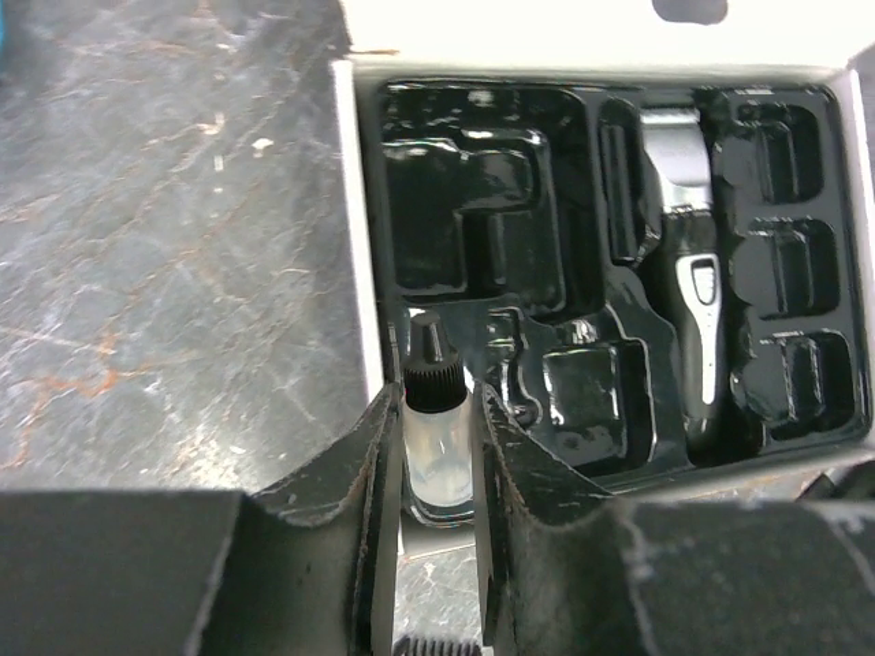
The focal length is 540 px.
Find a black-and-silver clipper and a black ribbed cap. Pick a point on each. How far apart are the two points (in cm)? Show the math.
Black-and-silver clipper: at (688, 279), depth ~ 26.1 cm
Black ribbed cap: at (435, 388), depth ~ 13.3 cm
Difference in the image plane ~ 12.7 cm
Depth difference = 26.1 - 13.3 = 12.8 cm
Distance = sqrt(difference in the image plane**2 + depth difference**2) = sqrt(12.7**2 + 12.8**2) = 18.0 cm
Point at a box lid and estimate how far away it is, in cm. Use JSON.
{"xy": [557, 34], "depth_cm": 23.6}
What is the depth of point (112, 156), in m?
0.249
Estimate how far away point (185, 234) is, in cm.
25.5
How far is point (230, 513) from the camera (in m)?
0.034
